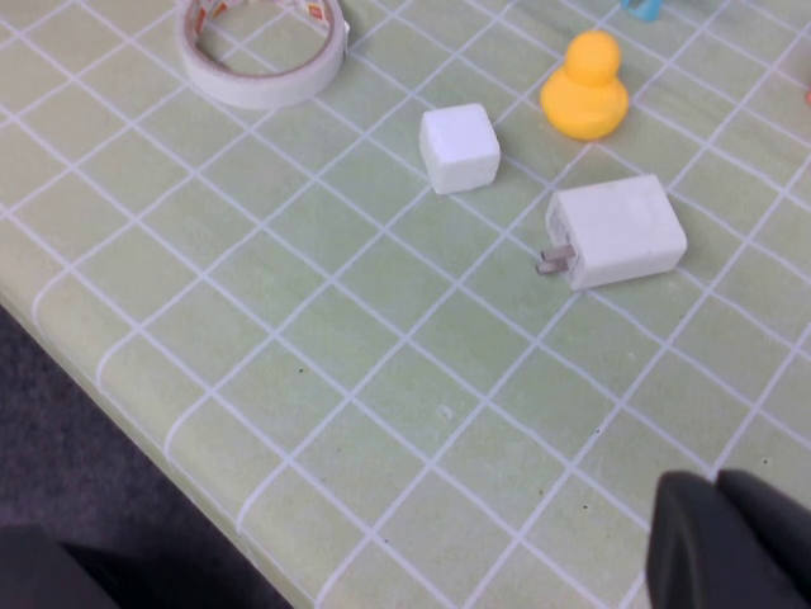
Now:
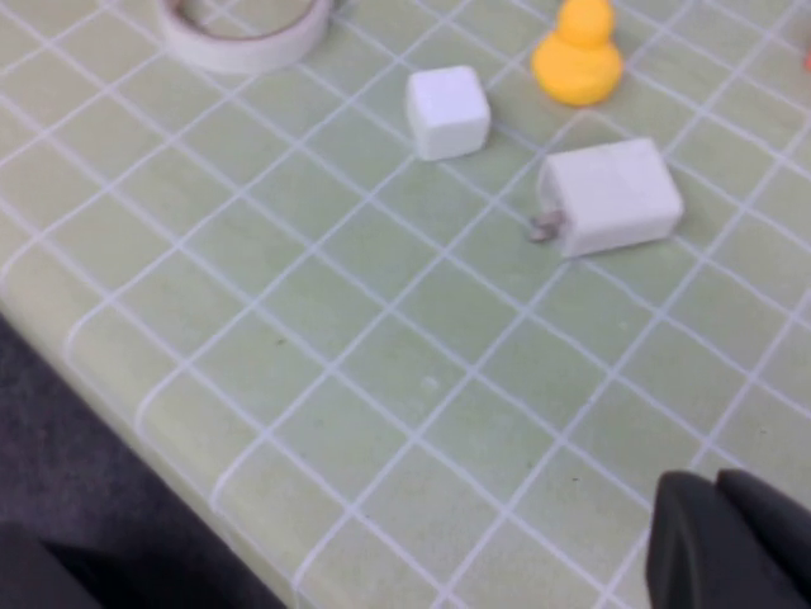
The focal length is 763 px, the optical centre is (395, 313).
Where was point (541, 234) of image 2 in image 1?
[551, 266]
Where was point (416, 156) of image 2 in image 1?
[429, 189]
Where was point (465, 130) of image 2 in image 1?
[477, 166]
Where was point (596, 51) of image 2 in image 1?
[602, 88]
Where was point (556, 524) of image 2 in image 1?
[566, 550]
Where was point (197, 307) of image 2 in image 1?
[221, 337]
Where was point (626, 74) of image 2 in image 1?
[632, 108]
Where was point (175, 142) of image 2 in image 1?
[198, 176]
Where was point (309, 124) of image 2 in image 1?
[327, 158]
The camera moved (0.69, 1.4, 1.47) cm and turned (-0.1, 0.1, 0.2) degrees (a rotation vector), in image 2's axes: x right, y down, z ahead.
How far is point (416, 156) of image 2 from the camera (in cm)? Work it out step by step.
Same point in image 1: (429, 189)
Lens distortion: small
Without the rotation = (429, 189) rotated by (0.1, -0.1, -0.2) degrees = (427, 188)
Disparity in y = 188 − 156 = 32 px
Pixels from centre = 188 − 313 = -125 px
Depth = (focal length × move down − pixels from centre × move ahead) ÷ disparity = (763 × 1.4 − (-125) × 1.47) ÷ 32 = (1068.2 − (-183.75)) ÷ 32 = 1251.95 ÷ 32 = 39.1 cm
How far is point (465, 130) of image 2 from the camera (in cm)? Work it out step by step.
Same point in image 1: (477, 166)
Lens distortion: small
Without the rotation = (477, 166) rotated by (0.1, -0.1, -0.2) degrees = (475, 164)
Disparity in y = 164 − 130 = 34 px
Pixels from centre = 164 − 313 = -149 px
Depth = (focal length × move down − pixels from centre × move ahead) ÷ disparity = (763 × 1.4 − (-149) × 1.47) ÷ 34 = (1068.2 − (-219.03)) ÷ 34 = 1287.23 ÷ 34 = 37.9 cm
